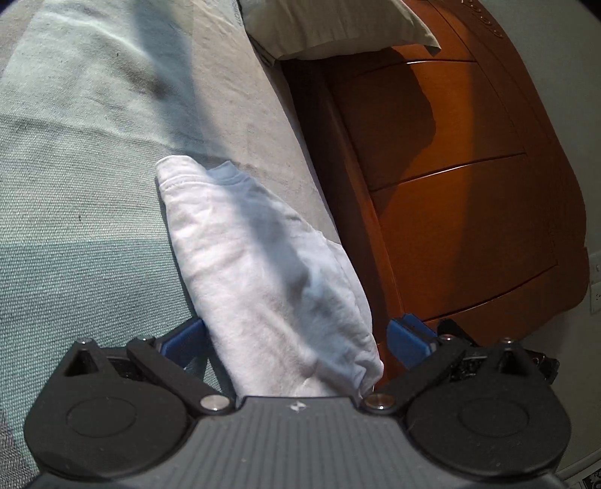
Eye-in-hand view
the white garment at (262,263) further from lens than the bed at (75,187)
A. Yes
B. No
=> A. Yes
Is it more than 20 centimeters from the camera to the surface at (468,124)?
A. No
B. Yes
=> B. Yes
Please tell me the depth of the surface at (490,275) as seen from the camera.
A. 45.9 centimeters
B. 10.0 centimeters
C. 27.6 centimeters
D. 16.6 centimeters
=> A. 45.9 centimeters
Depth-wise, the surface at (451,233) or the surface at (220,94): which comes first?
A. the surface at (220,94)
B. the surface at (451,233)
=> A. the surface at (220,94)
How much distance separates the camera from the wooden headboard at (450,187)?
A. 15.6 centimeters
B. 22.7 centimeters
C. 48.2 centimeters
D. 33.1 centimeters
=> C. 48.2 centimeters
